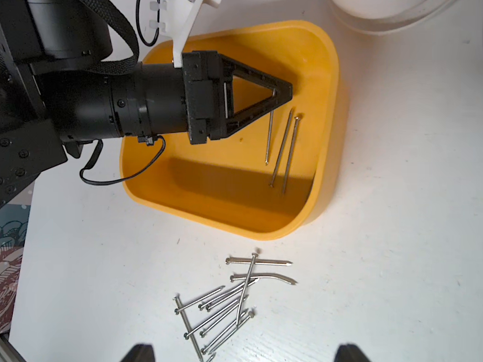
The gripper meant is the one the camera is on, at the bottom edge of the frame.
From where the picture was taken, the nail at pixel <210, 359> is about 331 millimetres away.
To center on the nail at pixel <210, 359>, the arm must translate left.
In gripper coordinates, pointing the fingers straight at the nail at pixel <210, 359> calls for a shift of 37 millimetres left and 217 millimetres down.
